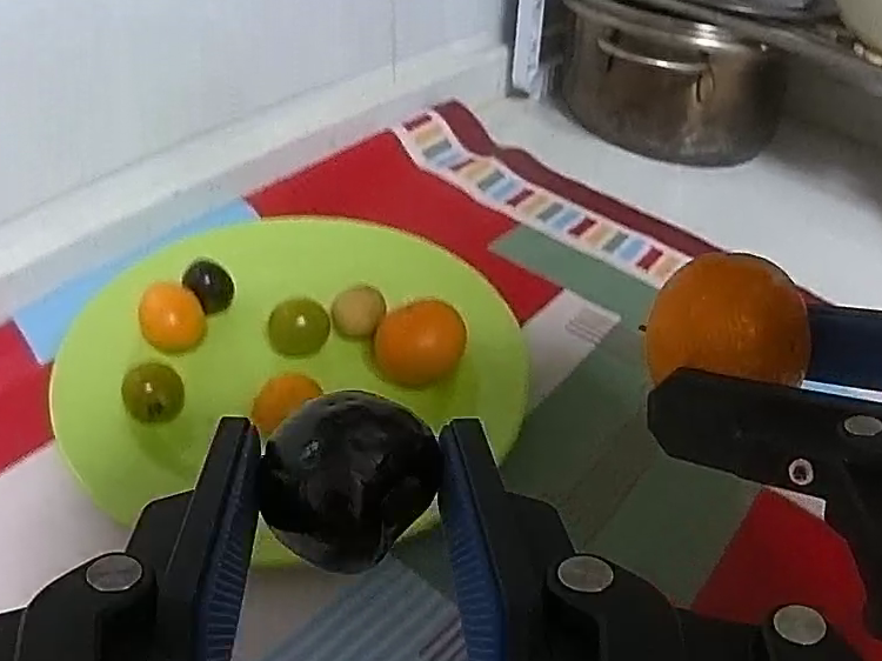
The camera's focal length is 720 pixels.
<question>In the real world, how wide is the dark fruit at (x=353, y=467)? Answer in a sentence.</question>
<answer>From the image, the width of the dark fruit at (x=353, y=467) is estimated at 0.027 metres.</answer>
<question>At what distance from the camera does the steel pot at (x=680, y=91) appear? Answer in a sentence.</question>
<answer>The steel pot at (x=680, y=91) lies at roughly 0.474 metres from the camera.</answer>
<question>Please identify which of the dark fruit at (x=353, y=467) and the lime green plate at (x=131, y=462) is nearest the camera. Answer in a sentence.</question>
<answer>When the dark fruit at (x=353, y=467) and the lime green plate at (x=131, y=462) are compared by distance to the camera, the closer is the dark fruit.</answer>
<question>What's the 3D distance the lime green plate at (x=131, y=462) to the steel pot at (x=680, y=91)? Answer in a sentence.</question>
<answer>The direct distance between the lime green plate at (x=131, y=462) and the steel pot at (x=680, y=91) works out to 0.433 metres.</answer>
